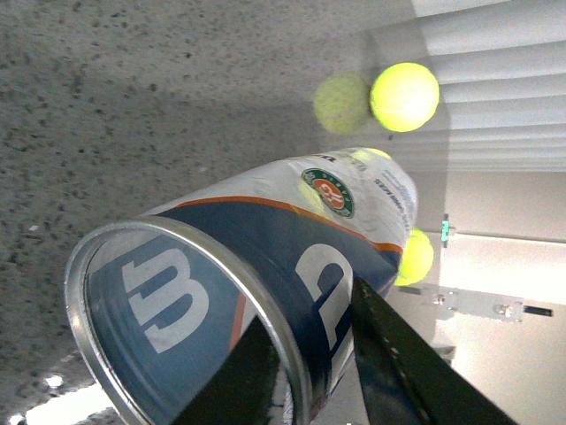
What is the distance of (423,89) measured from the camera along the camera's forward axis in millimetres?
333

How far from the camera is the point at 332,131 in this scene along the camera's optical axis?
29.2 cm

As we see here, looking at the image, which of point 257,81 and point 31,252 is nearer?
point 31,252

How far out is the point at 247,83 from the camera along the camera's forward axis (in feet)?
0.61

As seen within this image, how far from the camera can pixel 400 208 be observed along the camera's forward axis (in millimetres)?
188

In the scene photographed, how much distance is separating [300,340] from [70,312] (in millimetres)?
76

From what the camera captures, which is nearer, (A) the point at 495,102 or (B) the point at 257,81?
(B) the point at 257,81

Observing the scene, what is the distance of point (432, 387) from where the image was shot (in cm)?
6.2

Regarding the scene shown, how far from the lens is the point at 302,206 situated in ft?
0.37

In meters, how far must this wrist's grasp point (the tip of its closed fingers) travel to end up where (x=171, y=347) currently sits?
0.06

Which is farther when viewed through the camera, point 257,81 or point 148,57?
point 257,81

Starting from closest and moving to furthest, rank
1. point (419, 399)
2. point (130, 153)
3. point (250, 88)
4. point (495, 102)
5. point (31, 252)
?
1. point (419, 399)
2. point (31, 252)
3. point (130, 153)
4. point (250, 88)
5. point (495, 102)

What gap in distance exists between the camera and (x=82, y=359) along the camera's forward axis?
0.11m

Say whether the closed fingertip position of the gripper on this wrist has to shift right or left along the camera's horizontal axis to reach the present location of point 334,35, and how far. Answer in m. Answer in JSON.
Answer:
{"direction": "right", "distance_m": 0.034}

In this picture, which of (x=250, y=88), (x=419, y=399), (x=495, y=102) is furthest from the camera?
(x=495, y=102)

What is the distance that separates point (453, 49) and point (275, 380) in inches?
29.38

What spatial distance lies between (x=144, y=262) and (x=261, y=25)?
149 mm

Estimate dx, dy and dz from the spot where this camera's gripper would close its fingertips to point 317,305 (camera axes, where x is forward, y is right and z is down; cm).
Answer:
(-1.4, 0.0, 0.1)

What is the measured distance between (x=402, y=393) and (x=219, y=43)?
161 mm

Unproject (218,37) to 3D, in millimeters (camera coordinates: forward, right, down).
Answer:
(166, -30, -85)

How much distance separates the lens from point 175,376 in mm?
117

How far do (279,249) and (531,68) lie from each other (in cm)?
80.4

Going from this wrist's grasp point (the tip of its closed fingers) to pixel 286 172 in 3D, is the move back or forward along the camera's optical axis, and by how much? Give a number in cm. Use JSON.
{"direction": "forward", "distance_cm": 2.8}

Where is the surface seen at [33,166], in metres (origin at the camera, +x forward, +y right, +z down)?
(0.101, -0.072, -0.015)

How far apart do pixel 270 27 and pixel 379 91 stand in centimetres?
18.0

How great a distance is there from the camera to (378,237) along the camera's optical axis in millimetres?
150

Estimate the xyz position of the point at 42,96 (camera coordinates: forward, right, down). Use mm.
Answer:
(102, -70, -36)
